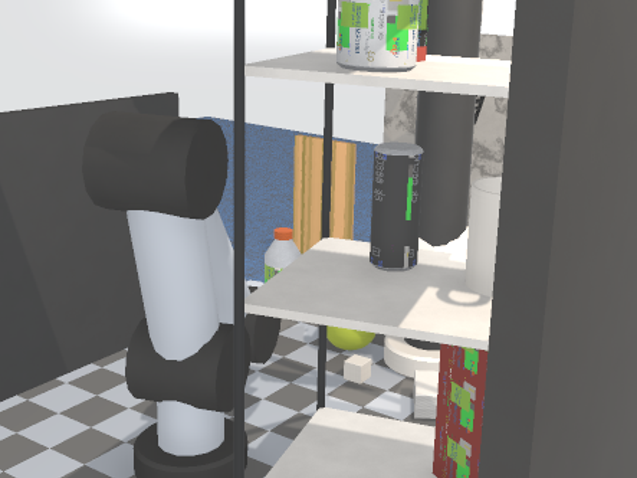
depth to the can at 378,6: 75.8 centimeters
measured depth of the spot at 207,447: 97.9 centimeters
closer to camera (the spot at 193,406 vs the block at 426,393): the spot at 193,406
